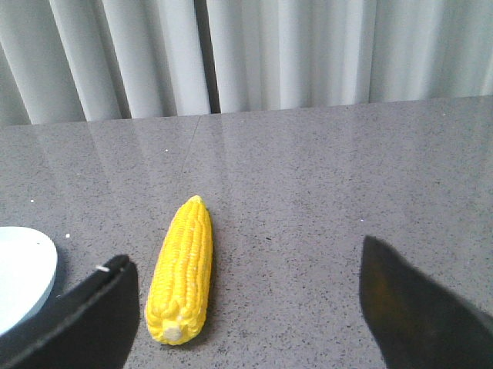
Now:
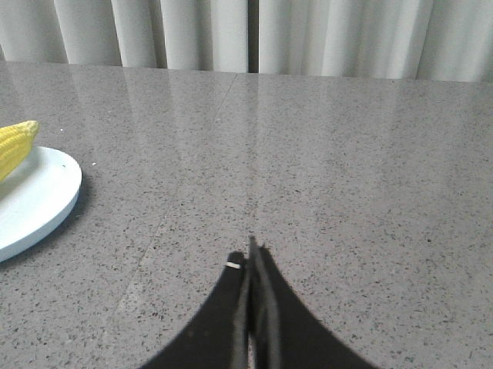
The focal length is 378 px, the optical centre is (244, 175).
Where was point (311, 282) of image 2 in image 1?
[288, 336]
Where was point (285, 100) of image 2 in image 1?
[248, 140]
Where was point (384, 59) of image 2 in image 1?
[336, 87]
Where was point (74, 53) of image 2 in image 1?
[36, 111]
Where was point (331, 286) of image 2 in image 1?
[307, 337]
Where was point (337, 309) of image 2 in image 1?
[314, 361]
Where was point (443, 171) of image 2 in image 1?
[399, 199]
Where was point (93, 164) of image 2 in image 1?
[67, 235]
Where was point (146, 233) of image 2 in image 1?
hidden
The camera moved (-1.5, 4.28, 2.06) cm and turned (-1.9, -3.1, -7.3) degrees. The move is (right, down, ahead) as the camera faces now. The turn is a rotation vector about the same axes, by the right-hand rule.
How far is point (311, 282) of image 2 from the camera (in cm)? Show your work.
Match in image 1: (288, 336)
Lens distortion: small
Without the rotation = (288, 336) rotated by (1.9, 3.1, 7.3) degrees = (288, 328)
Disparity in y = 328 − 282 = 46 px
Pixels from centre = 328 − 175 = 153 px
Depth = (focal length × move down − pixels from centre × move ahead) ÷ disparity = (378 × 4.28 − 153 × 2.06) ÷ 46 = (1617.84 − 315.18) ÷ 46 = 1302.66 ÷ 46 = 28.3 cm
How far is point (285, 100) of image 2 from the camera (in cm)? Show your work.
Match in image 1: (248, 140)
Lens distortion: small
Without the rotation = (248, 140) rotated by (1.9, 3.1, 7.3) degrees = (274, 129)
Disparity in y = 129 − 100 = 29 px
Pixels from centre = 129 − 175 = -46 px
Depth = (focal length × move down − pixels from centre × move ahead) ÷ disparity = (378 × 4.28 − (-46) × 2.06) ÷ 29 = (1617.84 − (-94.76)) ÷ 29 = 1712.6 ÷ 29 = 59.1 cm
